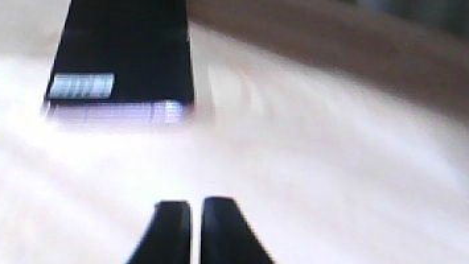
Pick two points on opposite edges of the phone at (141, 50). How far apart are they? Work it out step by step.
Physical size ≈ 7.7 cm
Opposite edges: (56, 50), (190, 50)
Size in pixels = 190 − 56 = 134 px
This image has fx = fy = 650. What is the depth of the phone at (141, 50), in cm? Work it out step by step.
Distance = focal length × physical size / size in pixels = 650 × 7.7 / 134 = 37.4 cm
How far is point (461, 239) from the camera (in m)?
0.257
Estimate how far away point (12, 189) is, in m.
0.282
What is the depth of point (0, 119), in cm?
32.7
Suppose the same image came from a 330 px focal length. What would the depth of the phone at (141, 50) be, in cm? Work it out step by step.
Distance = focal length × physical size / size in pixels = 330 × 7.7 / 134 = 19.0 cm
